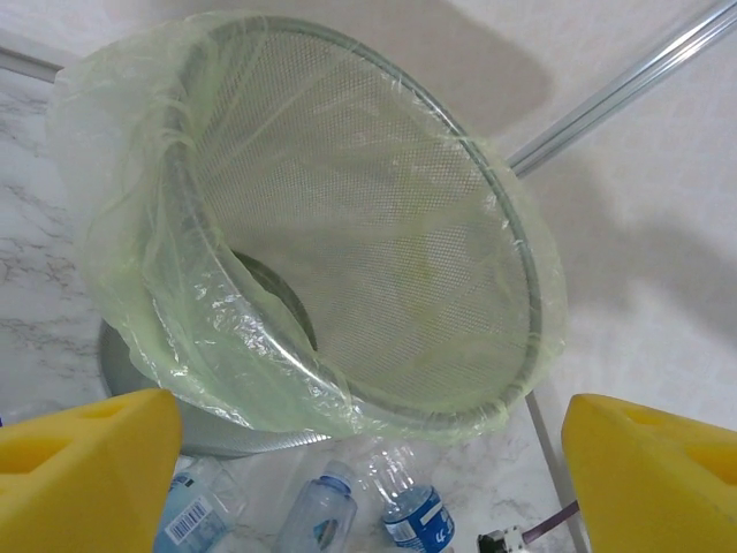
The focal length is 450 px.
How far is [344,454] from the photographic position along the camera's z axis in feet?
1.606

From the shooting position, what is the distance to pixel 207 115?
264 millimetres

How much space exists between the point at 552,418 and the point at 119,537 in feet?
2.644

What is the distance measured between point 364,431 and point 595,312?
2.140 feet

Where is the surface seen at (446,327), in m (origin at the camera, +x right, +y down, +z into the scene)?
(0.064, 0.043, 0.367)

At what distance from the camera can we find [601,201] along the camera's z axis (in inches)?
28.98

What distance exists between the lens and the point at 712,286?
1.991 feet

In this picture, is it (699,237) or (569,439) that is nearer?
(569,439)

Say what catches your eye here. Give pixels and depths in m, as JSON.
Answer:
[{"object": "bin", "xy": [346, 207], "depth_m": 0.426}]

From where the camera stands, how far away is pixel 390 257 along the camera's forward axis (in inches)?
16.88

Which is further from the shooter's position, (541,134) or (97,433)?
(541,134)

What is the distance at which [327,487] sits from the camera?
419 millimetres

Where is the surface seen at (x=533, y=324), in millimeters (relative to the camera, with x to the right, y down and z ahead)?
(111, 33, 301)

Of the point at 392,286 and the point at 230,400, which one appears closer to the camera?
the point at 230,400

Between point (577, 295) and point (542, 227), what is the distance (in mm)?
470

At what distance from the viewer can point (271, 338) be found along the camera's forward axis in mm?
172

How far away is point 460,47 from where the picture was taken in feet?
1.920

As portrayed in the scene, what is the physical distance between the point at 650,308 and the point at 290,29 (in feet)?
2.103
